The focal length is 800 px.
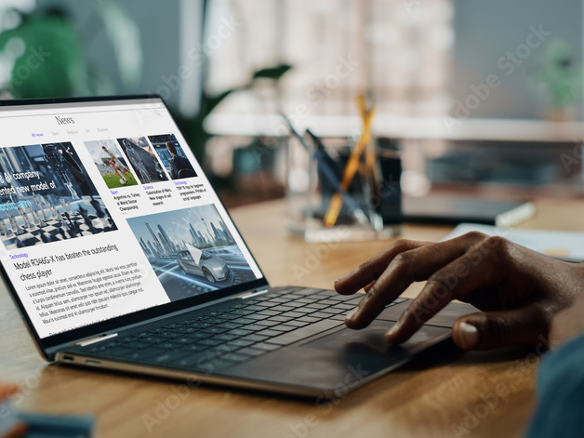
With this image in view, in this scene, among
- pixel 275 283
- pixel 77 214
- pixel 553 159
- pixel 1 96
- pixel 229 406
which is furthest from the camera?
pixel 553 159

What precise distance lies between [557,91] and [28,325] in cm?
571

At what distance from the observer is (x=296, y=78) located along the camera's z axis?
22.8 ft

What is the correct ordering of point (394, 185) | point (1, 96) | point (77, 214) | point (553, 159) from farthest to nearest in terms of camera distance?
point (553, 159)
point (1, 96)
point (394, 185)
point (77, 214)

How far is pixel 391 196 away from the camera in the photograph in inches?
52.4

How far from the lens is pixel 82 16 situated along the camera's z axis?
254 inches

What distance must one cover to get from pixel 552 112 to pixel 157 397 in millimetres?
5829

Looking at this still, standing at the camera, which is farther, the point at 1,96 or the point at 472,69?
the point at 472,69

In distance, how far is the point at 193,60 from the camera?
6941mm

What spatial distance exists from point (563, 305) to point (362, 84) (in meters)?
6.25

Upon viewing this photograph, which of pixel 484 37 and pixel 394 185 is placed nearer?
pixel 394 185

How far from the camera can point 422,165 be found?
615cm

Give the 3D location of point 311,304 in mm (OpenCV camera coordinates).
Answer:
(19, 84, 789)

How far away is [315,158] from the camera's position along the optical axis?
1301 millimetres

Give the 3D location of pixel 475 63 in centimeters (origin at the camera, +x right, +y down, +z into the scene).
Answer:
(144, -123, 640)

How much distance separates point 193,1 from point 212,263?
21.3 feet

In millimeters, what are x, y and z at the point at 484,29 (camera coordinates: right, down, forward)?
(1494, -1480, 6327)

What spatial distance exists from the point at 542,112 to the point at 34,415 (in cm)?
615

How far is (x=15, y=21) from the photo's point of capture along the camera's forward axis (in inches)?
196

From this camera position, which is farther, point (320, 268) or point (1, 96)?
point (1, 96)

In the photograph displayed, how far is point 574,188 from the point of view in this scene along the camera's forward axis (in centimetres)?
510

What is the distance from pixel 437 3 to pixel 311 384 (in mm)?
6316

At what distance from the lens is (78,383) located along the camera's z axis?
569mm
